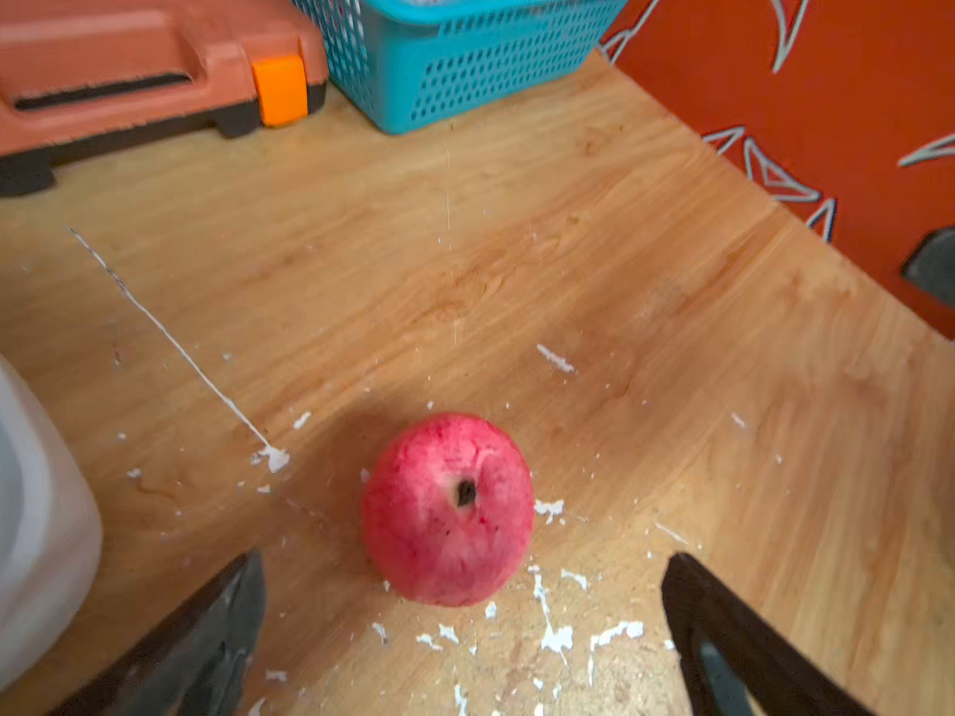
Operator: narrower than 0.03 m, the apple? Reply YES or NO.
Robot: NO
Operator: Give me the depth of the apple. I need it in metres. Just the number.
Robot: 0.140
